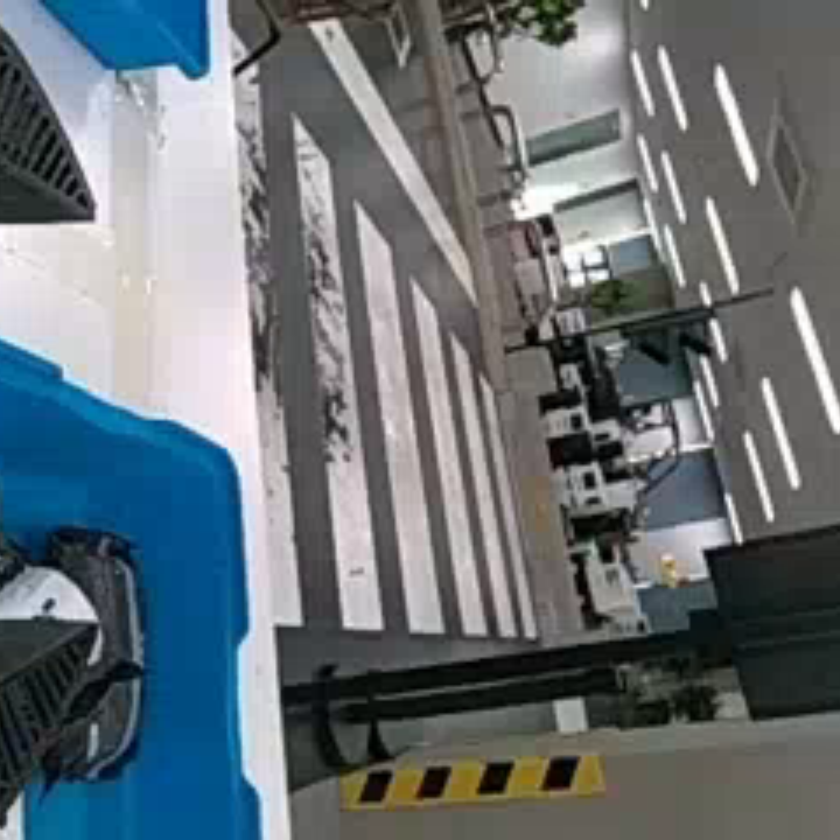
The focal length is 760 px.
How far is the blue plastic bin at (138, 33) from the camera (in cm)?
59.6
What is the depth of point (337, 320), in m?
3.332
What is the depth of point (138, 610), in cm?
42.6
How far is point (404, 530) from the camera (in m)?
3.569
